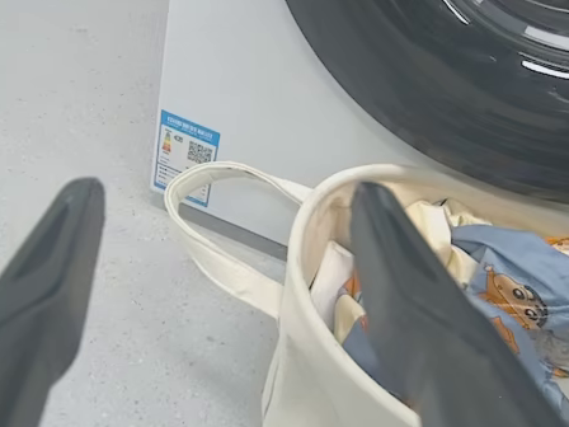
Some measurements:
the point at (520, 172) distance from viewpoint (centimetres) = 48.1
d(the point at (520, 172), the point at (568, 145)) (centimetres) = 4.1
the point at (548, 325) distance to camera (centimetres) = 45.3
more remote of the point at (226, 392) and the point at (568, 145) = point at (226, 392)
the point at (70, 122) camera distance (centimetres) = 81.4
